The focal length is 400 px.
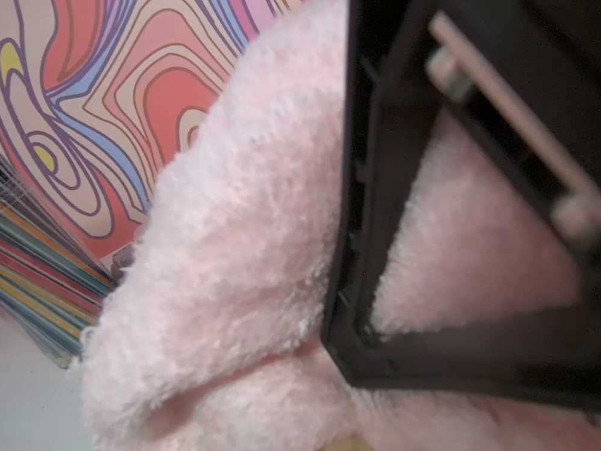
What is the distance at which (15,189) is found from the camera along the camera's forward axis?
0.350 metres

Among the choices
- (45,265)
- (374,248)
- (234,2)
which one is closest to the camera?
(374,248)

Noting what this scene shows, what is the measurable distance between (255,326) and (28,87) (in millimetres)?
574

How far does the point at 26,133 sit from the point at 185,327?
22.74 inches

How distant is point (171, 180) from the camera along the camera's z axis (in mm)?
89

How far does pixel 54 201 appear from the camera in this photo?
581 mm

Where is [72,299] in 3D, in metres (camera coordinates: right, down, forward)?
(-0.196, 0.062, 0.373)

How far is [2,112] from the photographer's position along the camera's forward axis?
53.7 centimetres

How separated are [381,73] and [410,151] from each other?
14mm

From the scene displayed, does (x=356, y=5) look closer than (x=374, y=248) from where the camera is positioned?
Yes

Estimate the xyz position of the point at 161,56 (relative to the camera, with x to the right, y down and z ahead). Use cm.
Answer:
(-17.0, -19.7, 54.8)

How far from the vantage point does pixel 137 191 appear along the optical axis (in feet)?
1.956

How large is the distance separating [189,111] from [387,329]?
544 millimetres

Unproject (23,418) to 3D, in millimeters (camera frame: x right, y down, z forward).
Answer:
(-234, 156, 364)

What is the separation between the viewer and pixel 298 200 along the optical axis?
8.0 cm

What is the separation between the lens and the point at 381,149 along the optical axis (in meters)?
0.065

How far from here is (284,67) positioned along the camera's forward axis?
3.11 inches

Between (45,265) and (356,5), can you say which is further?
(45,265)

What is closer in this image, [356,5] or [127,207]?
[356,5]

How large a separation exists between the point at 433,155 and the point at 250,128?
35 millimetres

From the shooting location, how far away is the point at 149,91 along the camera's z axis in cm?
55.9

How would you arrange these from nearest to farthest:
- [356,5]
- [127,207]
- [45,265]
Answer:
1. [356,5]
2. [45,265]
3. [127,207]

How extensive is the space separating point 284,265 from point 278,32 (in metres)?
0.043
